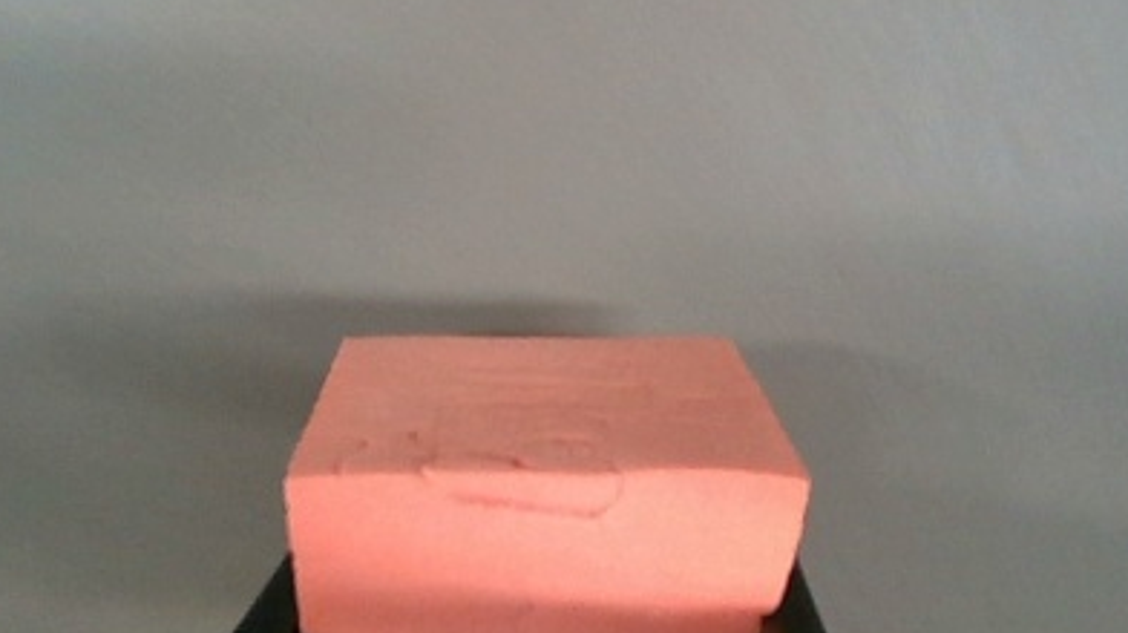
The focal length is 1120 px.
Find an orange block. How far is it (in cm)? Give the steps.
Location: (545, 530)
Opposite edges: (300, 614), (761, 614)
Apparent span = 761 - 300 = 461 px
Physical span ~ 5.6 cm
Distance from the camera = focal length * physical span / apparent span = 1120 * 5.6 / 461 = 13.6 cm
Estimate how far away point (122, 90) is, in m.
0.214
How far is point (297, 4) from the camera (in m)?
0.215
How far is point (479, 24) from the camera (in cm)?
21.7
